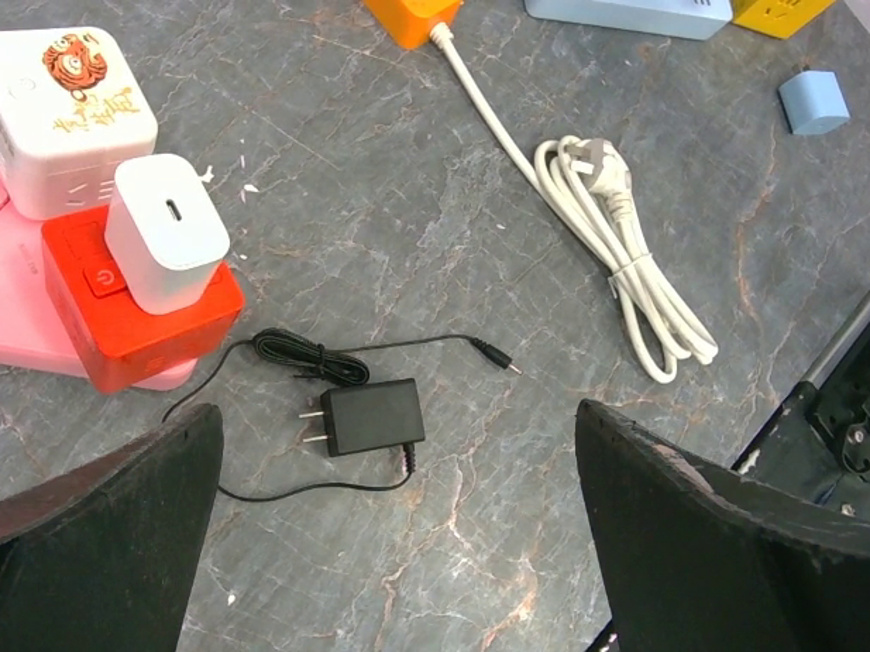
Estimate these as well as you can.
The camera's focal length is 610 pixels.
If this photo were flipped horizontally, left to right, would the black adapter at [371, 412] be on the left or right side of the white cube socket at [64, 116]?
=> left
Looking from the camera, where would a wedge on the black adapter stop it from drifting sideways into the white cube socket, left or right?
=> left
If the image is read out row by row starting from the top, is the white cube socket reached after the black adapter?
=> no
